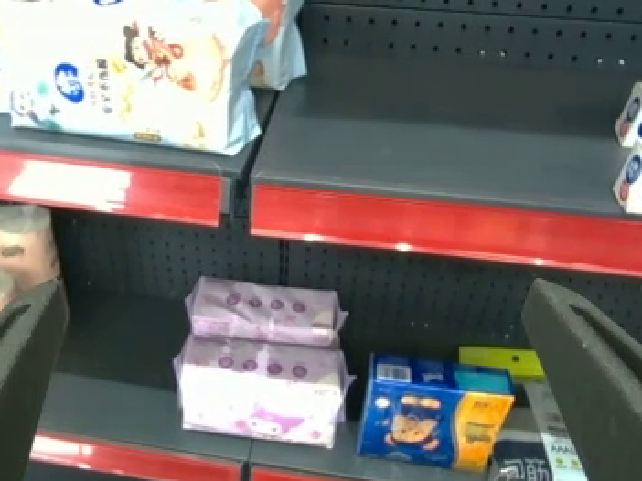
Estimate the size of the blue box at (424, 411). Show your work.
Actual size ~ 16.0 cm
Edges: (365, 402), (502, 423)
Apparent size = sqrt((502 - 365)**2 + (423 - 402)**2) = 139 px
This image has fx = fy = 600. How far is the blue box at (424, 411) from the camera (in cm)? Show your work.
Depth = focal length * actual size / apparent size = 600 * 16.0 / 139 = 69.1 cm
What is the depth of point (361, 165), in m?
0.489
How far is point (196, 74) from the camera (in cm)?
45.6
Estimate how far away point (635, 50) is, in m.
0.625
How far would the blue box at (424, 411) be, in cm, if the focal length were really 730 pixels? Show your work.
Depth = focal length * actual size / apparent size = 730 * 16.0 / 139 = 84.0 cm
